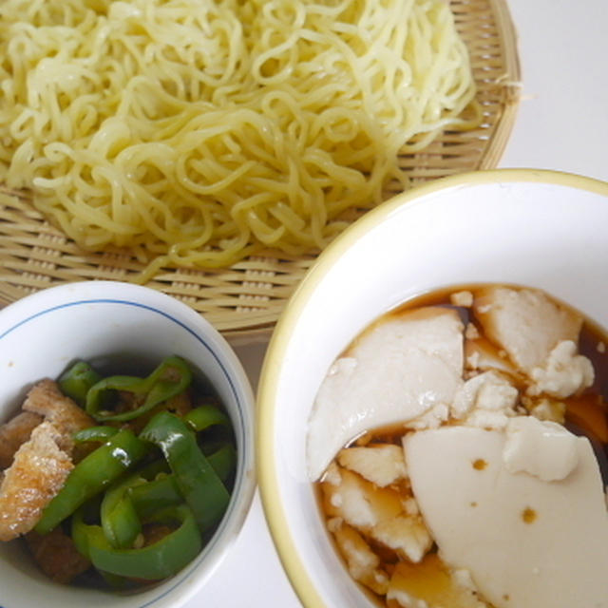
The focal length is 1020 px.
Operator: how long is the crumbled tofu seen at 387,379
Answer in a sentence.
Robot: The longest side of the crumbled tofu seen at 387,379 is approximately 0.059 m.
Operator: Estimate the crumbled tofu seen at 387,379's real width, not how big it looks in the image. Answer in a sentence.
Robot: The estimated width of the crumbled tofu seen at 387,379 is 0.029 m.
